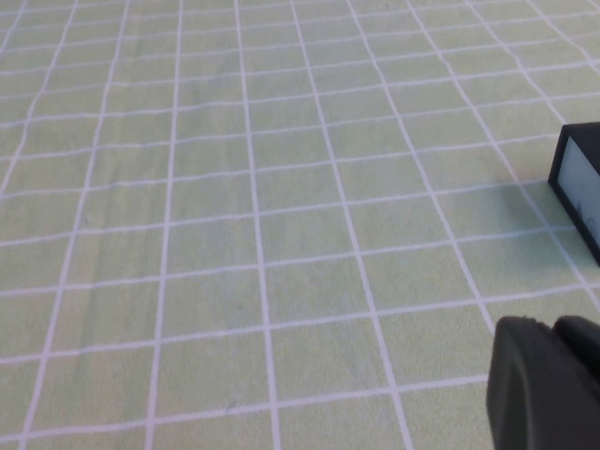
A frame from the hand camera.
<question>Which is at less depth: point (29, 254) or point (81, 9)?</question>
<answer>point (29, 254)</answer>
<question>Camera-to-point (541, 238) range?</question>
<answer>It's about 30.9 centimetres away.</answer>
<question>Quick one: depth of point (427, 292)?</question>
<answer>Depth: 28.8 centimetres.</answer>
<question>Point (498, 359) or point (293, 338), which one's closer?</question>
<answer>Should be point (498, 359).</answer>
